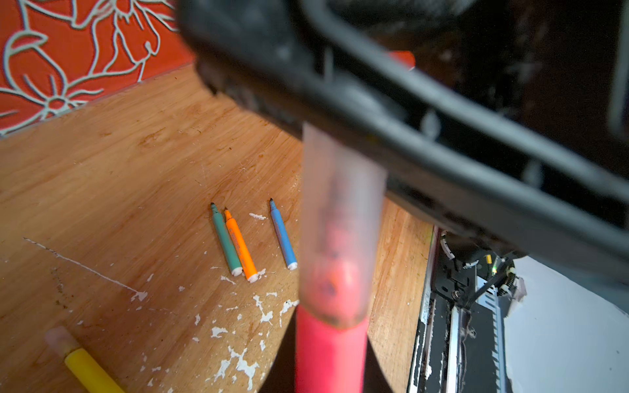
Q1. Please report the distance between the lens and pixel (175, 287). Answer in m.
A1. about 0.290m

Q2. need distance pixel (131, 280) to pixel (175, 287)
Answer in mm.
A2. about 55mm

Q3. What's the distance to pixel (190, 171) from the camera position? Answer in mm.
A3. about 400mm

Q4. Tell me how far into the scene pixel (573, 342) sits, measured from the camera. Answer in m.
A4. about 0.362m

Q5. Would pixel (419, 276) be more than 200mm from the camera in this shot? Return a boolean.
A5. true

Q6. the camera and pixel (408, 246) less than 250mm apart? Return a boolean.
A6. false

